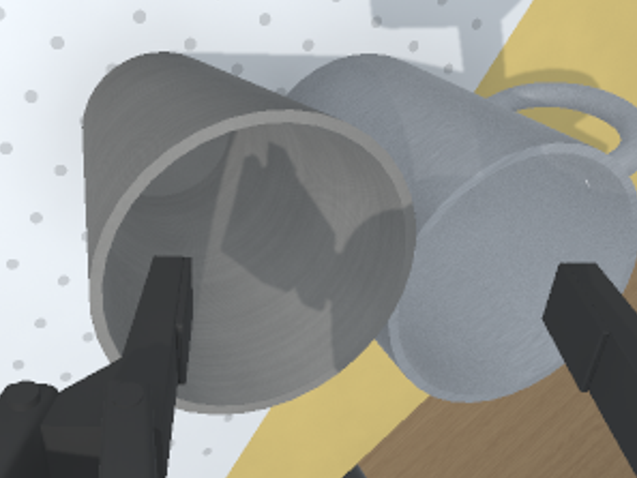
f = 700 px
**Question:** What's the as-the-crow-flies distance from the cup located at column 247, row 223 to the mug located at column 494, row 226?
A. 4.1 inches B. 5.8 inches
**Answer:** A

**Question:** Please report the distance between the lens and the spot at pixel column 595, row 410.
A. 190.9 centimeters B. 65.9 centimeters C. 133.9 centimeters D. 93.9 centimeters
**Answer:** A

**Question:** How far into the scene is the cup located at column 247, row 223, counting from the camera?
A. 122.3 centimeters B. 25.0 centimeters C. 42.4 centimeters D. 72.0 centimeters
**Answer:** B

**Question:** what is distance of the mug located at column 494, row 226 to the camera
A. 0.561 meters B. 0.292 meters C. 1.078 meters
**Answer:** B

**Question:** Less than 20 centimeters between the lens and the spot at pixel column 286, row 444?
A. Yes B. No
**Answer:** B

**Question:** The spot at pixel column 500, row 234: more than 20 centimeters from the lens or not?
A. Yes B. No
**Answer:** A

